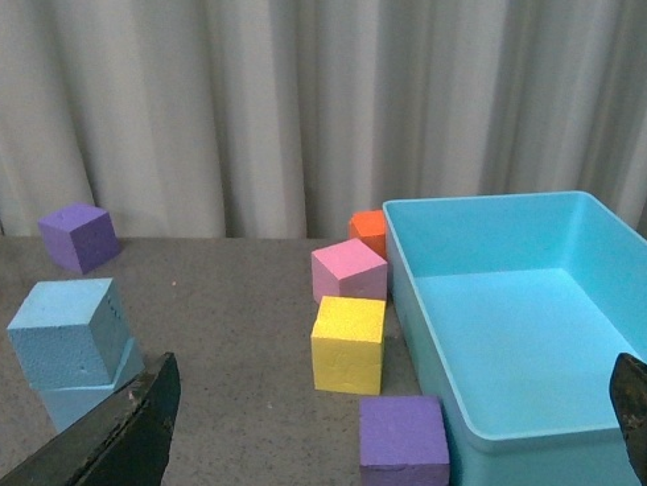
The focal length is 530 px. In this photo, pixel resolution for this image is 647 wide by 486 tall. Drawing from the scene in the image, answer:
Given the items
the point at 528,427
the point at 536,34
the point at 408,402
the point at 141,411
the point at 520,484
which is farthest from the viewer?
the point at 536,34

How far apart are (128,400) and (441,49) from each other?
637 millimetres

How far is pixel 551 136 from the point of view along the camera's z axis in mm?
660

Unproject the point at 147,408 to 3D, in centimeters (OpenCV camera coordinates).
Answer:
(-2.8, 2.7, 8.5)

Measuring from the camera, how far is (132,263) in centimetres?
66.3

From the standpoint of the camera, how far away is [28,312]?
0.379 meters

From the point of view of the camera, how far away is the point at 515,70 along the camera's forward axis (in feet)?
2.081

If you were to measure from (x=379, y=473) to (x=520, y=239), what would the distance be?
368 mm

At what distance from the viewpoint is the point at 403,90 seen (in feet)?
2.175

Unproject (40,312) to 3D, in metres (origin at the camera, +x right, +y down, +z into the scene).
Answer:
(-0.202, 0.049, 0.378)

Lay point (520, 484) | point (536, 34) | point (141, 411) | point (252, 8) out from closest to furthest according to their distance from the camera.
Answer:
point (141, 411), point (520, 484), point (252, 8), point (536, 34)

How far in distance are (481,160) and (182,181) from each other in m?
0.378

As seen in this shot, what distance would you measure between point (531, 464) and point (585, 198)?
36.5 centimetres

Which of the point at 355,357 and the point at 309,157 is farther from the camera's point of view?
the point at 309,157

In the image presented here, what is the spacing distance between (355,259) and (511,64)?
0.311 meters

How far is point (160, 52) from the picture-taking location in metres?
0.591

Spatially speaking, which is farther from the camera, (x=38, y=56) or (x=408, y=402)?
(x=38, y=56)

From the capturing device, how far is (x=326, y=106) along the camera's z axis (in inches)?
26.64

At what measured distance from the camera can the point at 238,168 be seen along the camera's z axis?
696 mm

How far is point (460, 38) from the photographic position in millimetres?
612

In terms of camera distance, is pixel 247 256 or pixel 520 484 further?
pixel 247 256

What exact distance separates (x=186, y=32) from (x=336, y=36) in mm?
172

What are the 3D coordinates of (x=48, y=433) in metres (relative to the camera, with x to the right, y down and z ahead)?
(-0.227, 0.157, 0.436)
